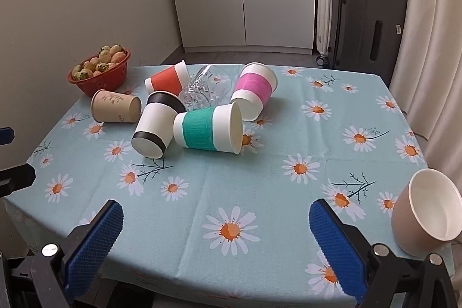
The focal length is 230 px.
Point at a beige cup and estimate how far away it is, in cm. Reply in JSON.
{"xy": [108, 105], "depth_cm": 40.6}
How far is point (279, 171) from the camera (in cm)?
31.2
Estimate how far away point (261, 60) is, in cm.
151.9
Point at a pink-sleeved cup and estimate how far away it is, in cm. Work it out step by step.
Position in the image: (258, 82)
Endpoints: (237, 82), (267, 100)
Apparent size = √((267 − 237)² + (100 − 82)²) = 35 px
True size ≈ 6.1 cm
Depth = focal length × true size ÷ apparent size = 230 × 6.1 ÷ 35 = 40.1 cm
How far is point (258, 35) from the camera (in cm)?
153.6
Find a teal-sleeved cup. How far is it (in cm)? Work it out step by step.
Position in the image: (216, 128)
Endpoints: (208, 108), (208, 150)
Apparent size = 150 − 108 = 42 px
True size ≈ 6.0 cm
Depth = focal length × true size ÷ apparent size = 230 × 6.0 ÷ 42 = 32.9 cm
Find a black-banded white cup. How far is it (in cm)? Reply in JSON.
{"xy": [154, 132], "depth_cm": 32.9}
